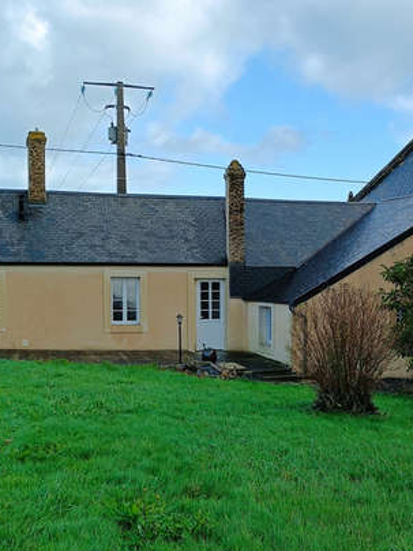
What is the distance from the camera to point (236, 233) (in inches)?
975

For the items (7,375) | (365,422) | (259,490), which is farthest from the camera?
(7,375)

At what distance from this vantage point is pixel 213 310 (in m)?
25.0

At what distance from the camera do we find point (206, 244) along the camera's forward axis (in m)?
25.5

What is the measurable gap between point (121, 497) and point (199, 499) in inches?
26.1

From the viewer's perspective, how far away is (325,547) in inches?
186

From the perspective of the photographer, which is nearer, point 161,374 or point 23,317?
point 161,374

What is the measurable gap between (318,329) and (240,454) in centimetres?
491

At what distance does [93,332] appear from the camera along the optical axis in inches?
952

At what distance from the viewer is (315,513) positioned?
555 cm

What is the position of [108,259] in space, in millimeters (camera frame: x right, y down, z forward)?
(-3379, -511, 24318)

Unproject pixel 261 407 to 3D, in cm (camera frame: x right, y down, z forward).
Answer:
(93, 225, 1157)

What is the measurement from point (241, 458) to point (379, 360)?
4.92 m

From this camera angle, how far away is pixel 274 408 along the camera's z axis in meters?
11.6

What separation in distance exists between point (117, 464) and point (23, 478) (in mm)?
964

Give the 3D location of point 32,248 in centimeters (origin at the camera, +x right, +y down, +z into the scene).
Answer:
(-595, -87, 2424)

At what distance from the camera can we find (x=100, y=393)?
11.9 metres

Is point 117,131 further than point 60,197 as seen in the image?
Yes

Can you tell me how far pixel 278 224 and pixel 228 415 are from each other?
17.2m

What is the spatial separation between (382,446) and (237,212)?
1692cm

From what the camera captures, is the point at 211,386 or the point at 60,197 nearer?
the point at 211,386

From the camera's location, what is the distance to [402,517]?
5.49 metres

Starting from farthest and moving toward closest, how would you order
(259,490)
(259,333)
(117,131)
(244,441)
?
(117,131) → (259,333) → (244,441) → (259,490)
